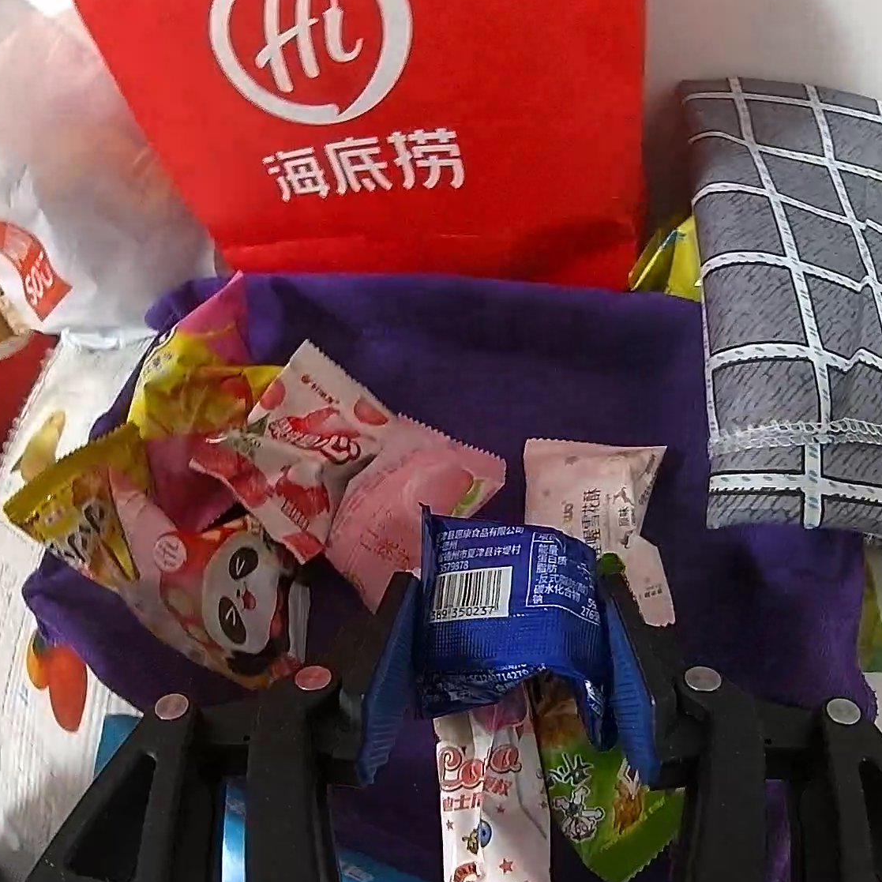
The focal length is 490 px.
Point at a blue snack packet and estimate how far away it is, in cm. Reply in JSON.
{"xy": [508, 609], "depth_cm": 10.0}
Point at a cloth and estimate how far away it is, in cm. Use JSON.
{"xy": [496, 364], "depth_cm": 20.7}
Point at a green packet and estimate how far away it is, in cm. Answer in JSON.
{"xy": [618, 823], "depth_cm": 8.8}
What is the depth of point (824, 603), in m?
0.119
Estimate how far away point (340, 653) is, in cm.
8.5
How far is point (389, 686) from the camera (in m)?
0.081
